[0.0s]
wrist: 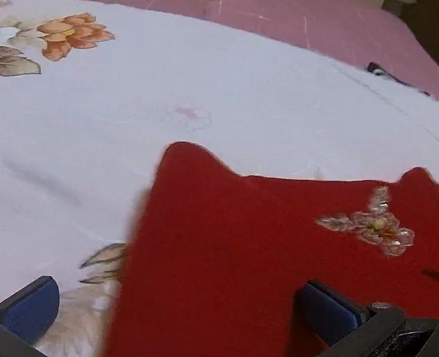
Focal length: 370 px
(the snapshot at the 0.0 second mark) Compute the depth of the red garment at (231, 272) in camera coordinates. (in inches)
6

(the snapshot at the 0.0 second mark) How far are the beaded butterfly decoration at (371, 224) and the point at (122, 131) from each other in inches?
6

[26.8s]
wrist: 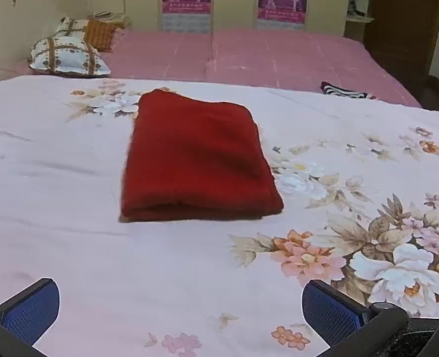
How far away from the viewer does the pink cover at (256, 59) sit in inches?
68

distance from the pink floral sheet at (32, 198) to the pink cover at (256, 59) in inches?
57

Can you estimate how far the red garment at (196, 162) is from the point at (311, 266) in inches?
9

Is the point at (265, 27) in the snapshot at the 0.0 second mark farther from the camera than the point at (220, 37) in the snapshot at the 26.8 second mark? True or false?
false

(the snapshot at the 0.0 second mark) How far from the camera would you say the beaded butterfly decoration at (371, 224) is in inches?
8

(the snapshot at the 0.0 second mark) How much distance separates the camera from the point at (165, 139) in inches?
8

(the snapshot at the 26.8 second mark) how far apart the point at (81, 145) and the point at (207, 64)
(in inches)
48

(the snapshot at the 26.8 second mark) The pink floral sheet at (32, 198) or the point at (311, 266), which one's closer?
point at (311, 266)

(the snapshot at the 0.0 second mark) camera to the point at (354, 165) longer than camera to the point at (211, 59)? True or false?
false

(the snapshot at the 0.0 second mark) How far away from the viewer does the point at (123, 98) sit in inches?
9

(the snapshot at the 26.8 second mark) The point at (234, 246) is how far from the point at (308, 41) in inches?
77

